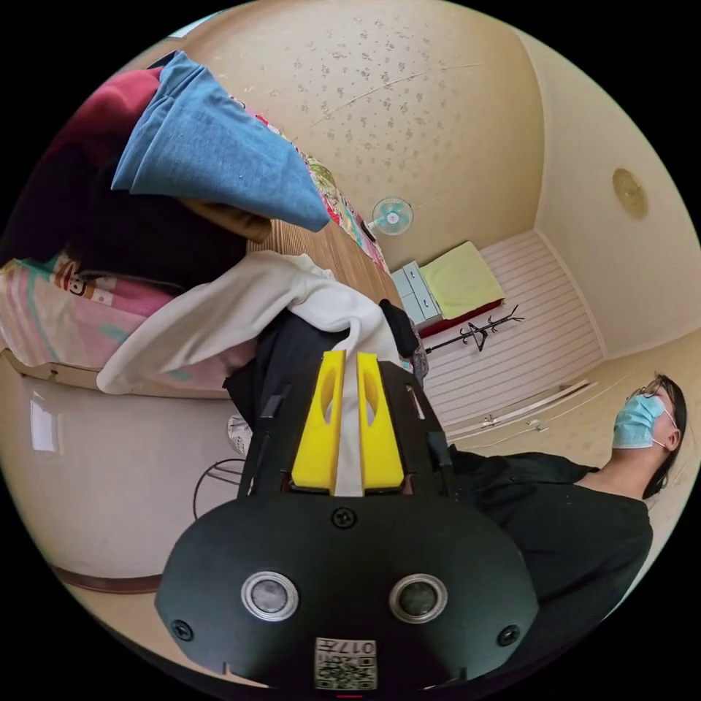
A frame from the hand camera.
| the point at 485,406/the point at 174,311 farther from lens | The point at 485,406. |
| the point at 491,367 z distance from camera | 4.1 metres. |
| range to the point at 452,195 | 2.6 metres. |
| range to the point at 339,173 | 2.1 metres. |
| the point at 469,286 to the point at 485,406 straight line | 2.7 metres. |
